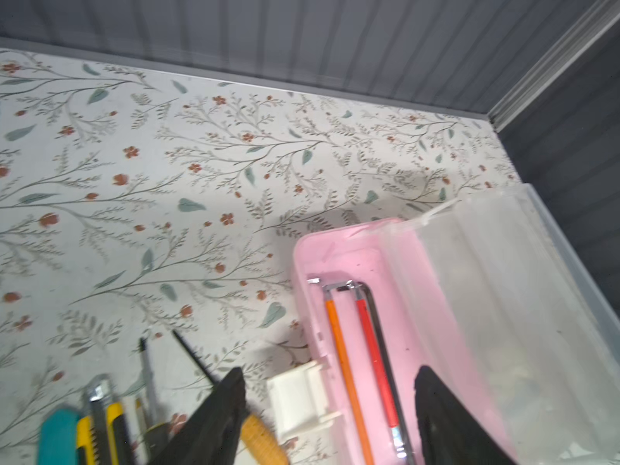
In three-dimensional space, how far apart are the spot at 150,148 and the spot at 53,229? Round it. Answer: approx. 13 cm
what depth is the spot at 367,261 at
Round it. Answer: approx. 36 cm
Is the spot at 150,148 in excess of 50 cm from the lens? Reply YES or NO. Answer: NO
Guess how far the spot at 609,265 is from the lens. Round it. Answer: approx. 45 cm
